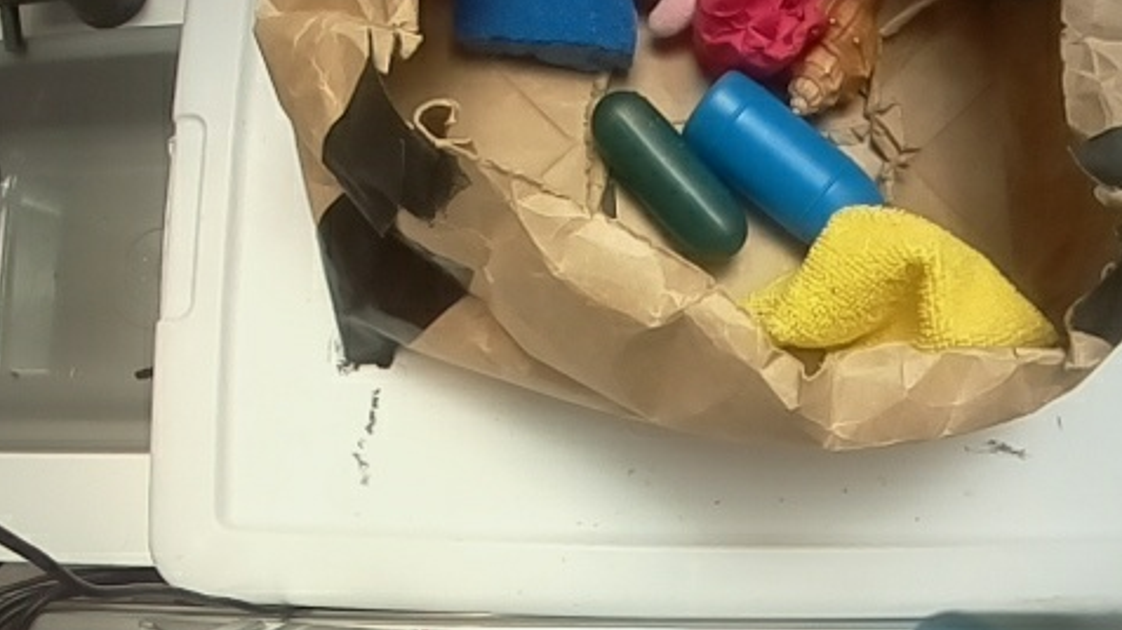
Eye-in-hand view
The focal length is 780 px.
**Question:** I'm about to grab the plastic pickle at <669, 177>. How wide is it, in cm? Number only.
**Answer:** 2.6

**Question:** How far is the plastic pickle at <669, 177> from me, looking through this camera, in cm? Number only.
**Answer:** 27.1

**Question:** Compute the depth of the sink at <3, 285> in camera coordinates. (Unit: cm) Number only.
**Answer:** 29.9

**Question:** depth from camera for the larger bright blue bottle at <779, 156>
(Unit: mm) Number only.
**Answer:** 265

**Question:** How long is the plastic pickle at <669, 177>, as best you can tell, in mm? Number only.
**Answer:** 73

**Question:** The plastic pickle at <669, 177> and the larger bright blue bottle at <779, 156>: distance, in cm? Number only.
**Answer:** 3.8

